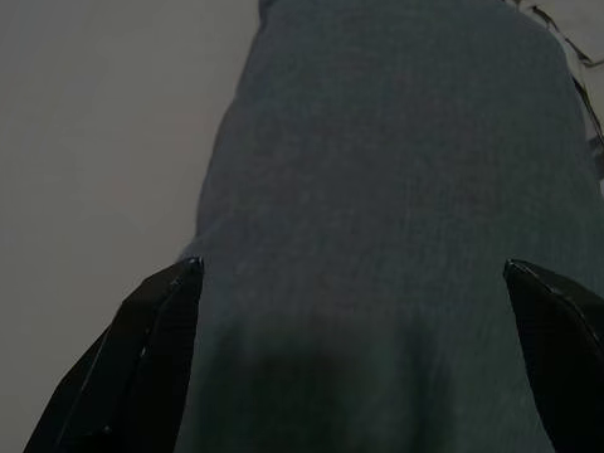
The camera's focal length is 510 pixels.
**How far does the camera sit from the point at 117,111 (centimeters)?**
Looks like 41.6 centimeters.

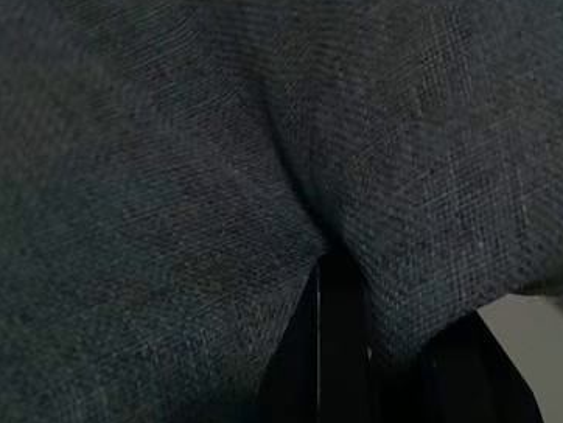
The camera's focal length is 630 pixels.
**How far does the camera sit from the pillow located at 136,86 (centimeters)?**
Looks like 10.8 centimeters.

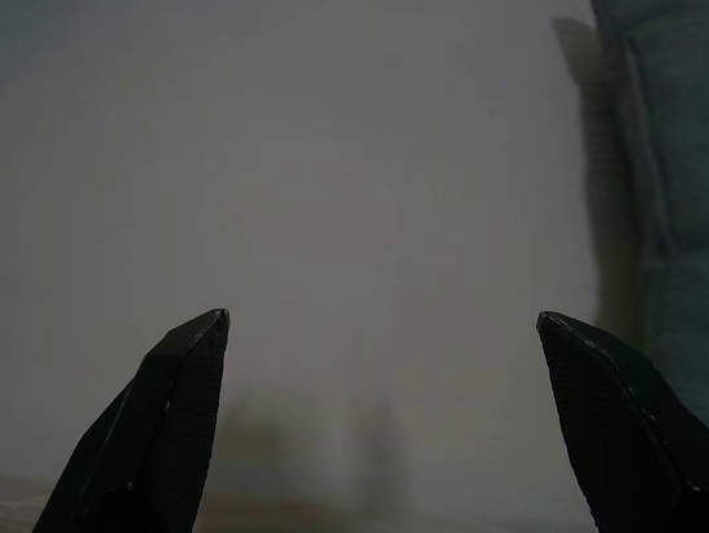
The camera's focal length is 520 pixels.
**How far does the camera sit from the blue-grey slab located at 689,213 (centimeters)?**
Looks like 26.9 centimeters.

